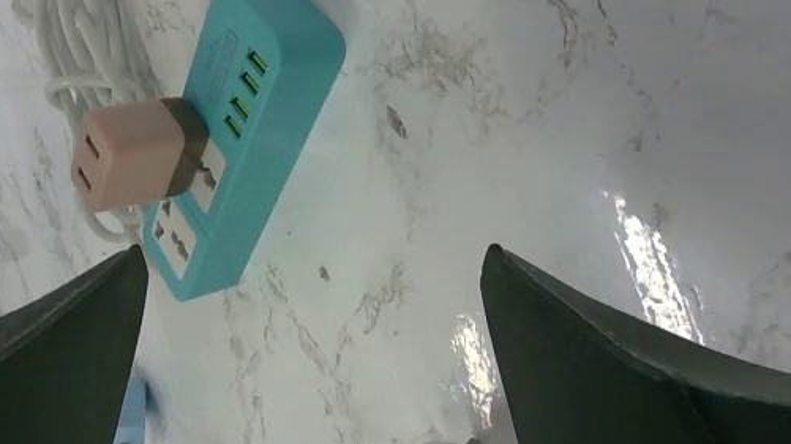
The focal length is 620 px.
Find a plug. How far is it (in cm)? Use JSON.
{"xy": [127, 158], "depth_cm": 23.5}
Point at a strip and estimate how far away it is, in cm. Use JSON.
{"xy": [267, 142], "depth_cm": 24.3}
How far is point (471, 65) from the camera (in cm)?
19.3
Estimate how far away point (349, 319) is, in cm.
26.0
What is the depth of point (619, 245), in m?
0.168
